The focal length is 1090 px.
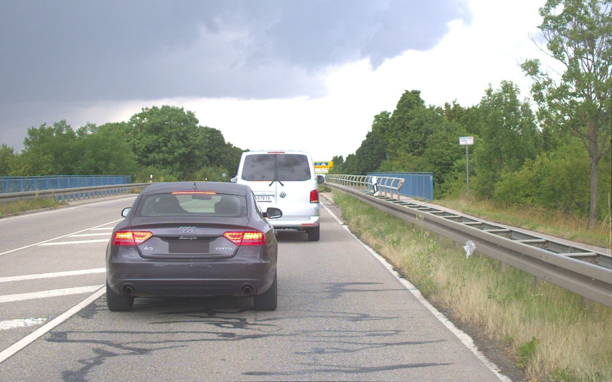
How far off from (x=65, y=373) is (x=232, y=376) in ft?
4.25

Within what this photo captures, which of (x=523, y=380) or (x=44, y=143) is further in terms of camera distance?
(x=44, y=143)

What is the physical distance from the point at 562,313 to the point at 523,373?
139 cm

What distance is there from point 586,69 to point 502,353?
58.4 ft

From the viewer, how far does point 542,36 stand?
2808 cm

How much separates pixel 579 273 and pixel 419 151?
71.2m

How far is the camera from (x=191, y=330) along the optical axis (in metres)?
10.4

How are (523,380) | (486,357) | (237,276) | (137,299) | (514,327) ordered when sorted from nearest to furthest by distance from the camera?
(523,380) < (486,357) < (514,327) < (237,276) < (137,299)

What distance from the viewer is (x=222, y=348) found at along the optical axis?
944 cm

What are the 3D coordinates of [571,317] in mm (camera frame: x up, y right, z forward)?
(-1106, 2274, 9300)

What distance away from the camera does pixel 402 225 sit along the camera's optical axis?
2389 centimetres

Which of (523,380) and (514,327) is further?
(514,327)

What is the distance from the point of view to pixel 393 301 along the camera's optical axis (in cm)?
1282

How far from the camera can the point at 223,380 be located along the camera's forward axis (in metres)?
7.94

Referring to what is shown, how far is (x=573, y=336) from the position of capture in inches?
343

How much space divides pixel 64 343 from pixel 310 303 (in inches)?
145

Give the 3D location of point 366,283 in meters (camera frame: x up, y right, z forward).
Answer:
(-1.31, 0.86, 14.99)

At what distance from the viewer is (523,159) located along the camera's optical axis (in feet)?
133

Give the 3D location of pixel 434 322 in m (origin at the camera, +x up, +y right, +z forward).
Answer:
(-1.36, 1.32, 11.03)

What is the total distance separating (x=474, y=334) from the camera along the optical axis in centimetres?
1021

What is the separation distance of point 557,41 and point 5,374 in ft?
67.8

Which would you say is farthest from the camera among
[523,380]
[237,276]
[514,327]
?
[237,276]
